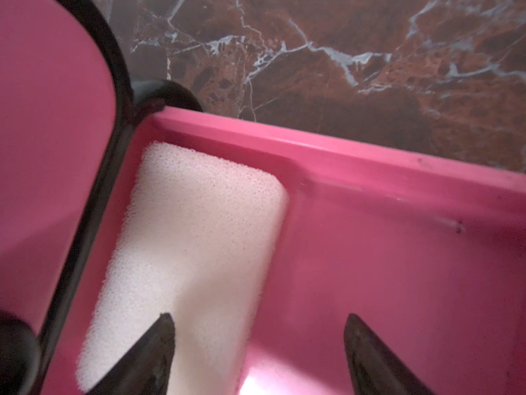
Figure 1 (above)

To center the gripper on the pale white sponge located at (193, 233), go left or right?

Left.

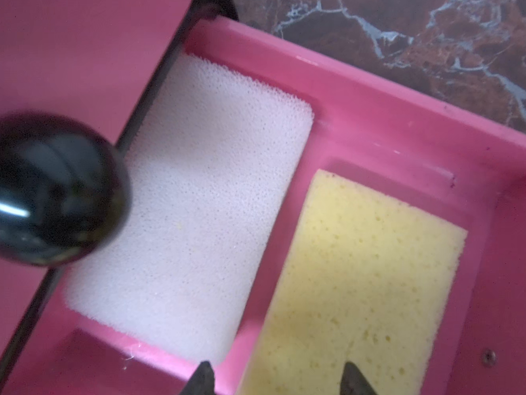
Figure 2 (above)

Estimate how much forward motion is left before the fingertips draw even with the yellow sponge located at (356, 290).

About 1.2 inches.

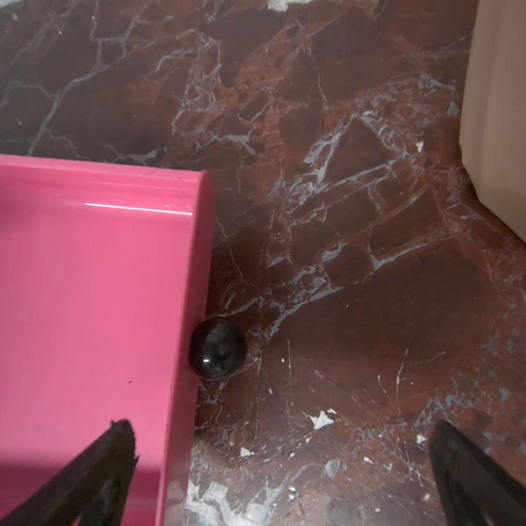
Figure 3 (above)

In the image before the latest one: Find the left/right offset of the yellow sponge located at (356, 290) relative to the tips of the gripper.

Right 1.4 inches.

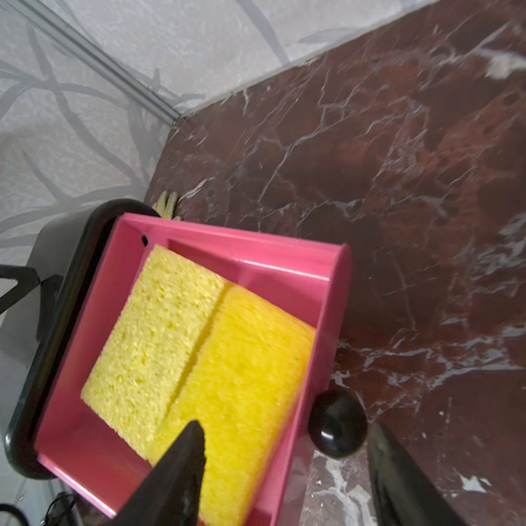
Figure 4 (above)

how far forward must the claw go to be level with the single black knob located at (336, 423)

About 1.3 inches.

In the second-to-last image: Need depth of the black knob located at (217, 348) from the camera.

About 5.6 inches.

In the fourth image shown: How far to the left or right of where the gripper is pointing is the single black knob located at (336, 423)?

Right 1.0 inches.

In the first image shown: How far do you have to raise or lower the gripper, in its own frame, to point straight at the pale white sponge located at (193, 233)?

Up 1.1 inches.

